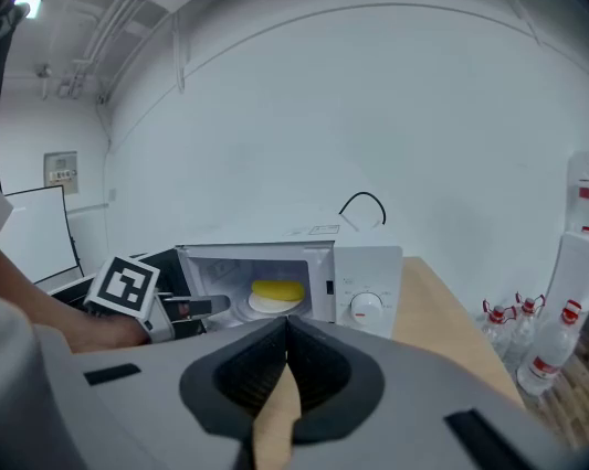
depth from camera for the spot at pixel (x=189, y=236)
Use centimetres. 101.8 cm
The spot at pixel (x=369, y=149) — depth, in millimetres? 602 mm
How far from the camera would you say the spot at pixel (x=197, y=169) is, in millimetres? 872 mm
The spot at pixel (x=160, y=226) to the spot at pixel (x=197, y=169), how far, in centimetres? 63.2 cm
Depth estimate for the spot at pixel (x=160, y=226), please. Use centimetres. 111.2 cm
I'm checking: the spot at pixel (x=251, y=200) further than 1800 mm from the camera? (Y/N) N
